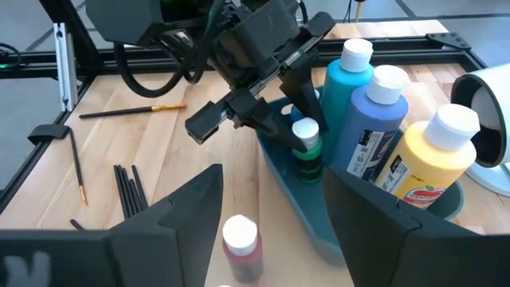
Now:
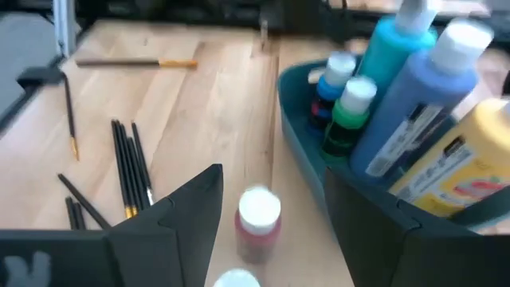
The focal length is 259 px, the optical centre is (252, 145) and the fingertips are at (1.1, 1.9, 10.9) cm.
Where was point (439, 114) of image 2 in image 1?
[384, 136]
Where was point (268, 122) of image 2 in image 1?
[252, 152]
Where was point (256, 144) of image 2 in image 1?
[242, 172]
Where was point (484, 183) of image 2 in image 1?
[424, 192]
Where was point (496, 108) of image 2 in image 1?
[419, 131]
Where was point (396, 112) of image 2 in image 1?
[351, 137]
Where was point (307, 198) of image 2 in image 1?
[291, 219]
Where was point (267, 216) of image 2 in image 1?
[247, 238]
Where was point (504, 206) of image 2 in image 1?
[449, 208]
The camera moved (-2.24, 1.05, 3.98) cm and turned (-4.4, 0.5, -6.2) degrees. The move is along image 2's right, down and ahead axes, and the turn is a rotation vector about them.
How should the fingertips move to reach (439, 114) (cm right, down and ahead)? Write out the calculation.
Match in image 1: (384, 136)
Lens distortion: small
With the camera's turn undone = (384, 136) rotated by (4.4, -0.5, 6.2) degrees = (383, 130)
Disparity in x = 383 − 439 = -56 px
Pixels from centre = 383 − 252 = 131 px
Depth = (focal length × move right − pixels from centre × move ahead) ÷ disparity = (259 × (-2.24) − 131 × 3.98) ÷ (-56) = (-580.16 − 521.38) ÷ (-56) = -1101.54 ÷ (-56) = 19.7 cm
Right of the camera ≈ 14.4 cm
Down from the camera ≈ -2.4 cm
From the fingertips = (right, down, depth) − fingertips = (14.4, -2.4, 19.7) − (1.1, 1.9, 10.9) = (13.3, -4.3, 8.8) cm
If I closed now, would that point be between the fingertips? no
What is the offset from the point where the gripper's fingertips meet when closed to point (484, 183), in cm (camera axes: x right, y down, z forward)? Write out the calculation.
Match in image 1: (424, 192)
Lens distortion: small
With the camera's turn undone = (424, 192) rotated by (4.4, -0.5, 6.2) degrees = (414, 189)
Disparity in x = 414 − 484 = -70 px
Pixels from centre = 414 − 252 = 162 px
Depth = (focal length × move right − pixels from centre × move ahead) ÷ disparity = (259 × (-2.24) − 162 × 3.98) ÷ (-70) = (-580.16 − 644.76) ÷ (-70) = -1224.92 ÷ (-70) = 17.5 cm
Right of the camera ≈ 15.9 cm
Down from the camera ≈ 2.6 cm
From the fingertips = (right, down, depth) − fingertips = (15.9, 2.6, 17.5) − (1.1, 1.9, 10.9) = (14.8, 0.7, 6.6) cm
If I closed now, would that point be between the fingertips? no
